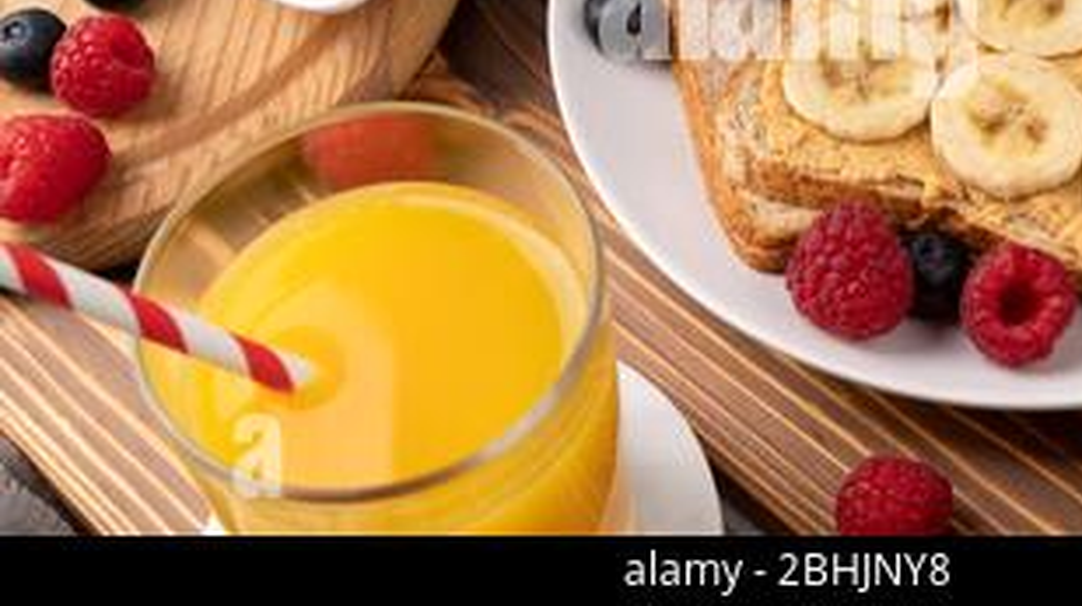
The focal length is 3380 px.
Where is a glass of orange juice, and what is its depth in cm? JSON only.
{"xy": [393, 334], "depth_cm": 60.7}
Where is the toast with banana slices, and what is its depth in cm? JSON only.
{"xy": [1041, 40], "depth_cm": 69.6}
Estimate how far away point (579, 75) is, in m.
0.711
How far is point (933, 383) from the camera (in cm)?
65.6
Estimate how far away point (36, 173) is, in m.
0.689
